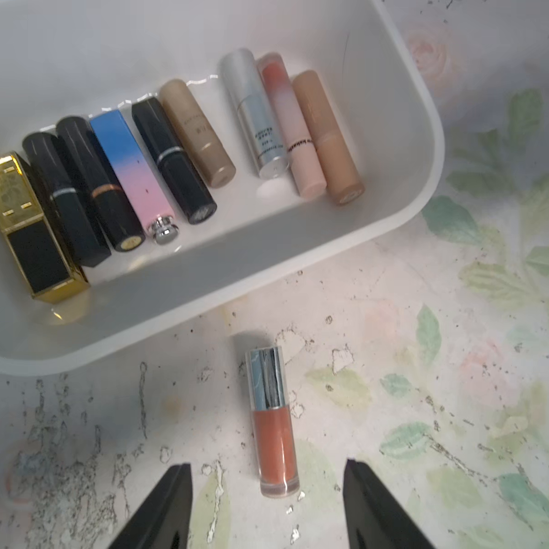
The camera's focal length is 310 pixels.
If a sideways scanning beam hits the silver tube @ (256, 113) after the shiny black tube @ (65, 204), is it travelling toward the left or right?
right

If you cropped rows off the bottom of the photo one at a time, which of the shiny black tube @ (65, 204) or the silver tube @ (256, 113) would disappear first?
the shiny black tube

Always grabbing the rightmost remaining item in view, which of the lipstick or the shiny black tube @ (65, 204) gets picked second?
the shiny black tube

